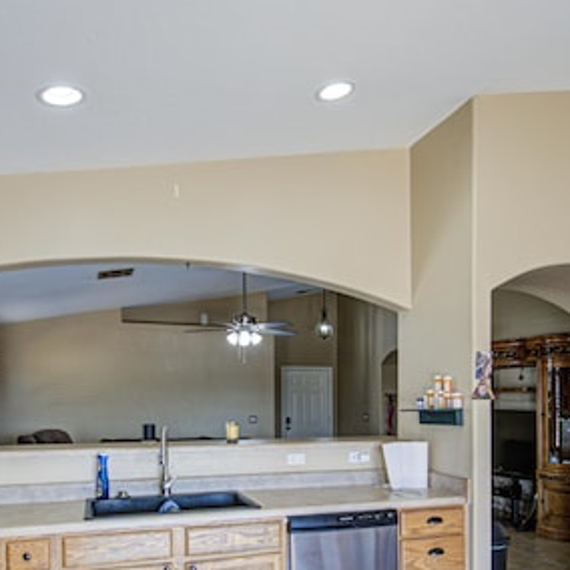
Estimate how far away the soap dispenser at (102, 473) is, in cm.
342.4
